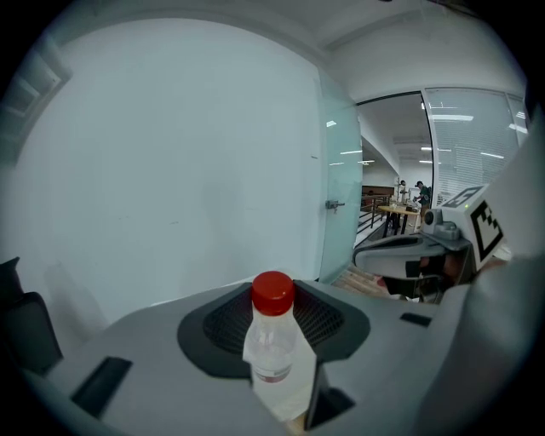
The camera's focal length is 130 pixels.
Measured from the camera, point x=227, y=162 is 66.3 cm away.
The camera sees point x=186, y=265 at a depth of 62.1 cm.
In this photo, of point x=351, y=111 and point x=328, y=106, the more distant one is point x=351, y=111.
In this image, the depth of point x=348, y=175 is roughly 130.9 cm.
